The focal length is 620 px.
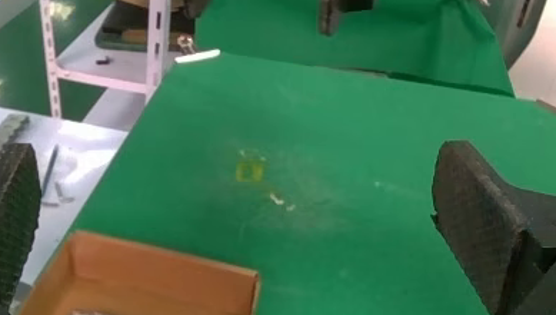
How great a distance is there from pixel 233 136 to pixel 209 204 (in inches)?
5.29

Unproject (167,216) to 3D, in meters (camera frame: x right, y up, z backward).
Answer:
(-0.119, -0.063, -0.662)

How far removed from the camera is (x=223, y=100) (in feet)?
2.842

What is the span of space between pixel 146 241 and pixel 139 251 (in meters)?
0.079

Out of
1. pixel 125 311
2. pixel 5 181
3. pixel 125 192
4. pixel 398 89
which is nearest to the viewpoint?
pixel 5 181

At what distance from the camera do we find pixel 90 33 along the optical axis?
1894 millimetres

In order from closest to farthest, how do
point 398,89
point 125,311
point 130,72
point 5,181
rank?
1. point 5,181
2. point 125,311
3. point 398,89
4. point 130,72

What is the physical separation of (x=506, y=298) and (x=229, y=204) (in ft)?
1.874

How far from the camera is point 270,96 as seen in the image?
2.927 feet

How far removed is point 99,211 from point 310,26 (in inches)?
36.81

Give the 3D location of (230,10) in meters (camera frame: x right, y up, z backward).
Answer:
(-0.114, 0.347, -1.454)

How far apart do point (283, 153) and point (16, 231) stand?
0.658 meters

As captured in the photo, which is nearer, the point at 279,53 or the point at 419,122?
the point at 419,122

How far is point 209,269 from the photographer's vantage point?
547 mm

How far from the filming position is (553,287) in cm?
10.6

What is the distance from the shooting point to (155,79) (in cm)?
91.8

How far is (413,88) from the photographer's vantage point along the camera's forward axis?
96.6 cm

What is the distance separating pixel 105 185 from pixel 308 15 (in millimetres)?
890

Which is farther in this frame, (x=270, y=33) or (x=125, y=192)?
(x=270, y=33)

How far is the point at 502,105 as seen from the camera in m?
0.956

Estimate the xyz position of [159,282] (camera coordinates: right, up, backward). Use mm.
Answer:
(-109, -113, -563)

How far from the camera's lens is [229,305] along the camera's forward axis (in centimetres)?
56.1

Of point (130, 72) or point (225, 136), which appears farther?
point (130, 72)
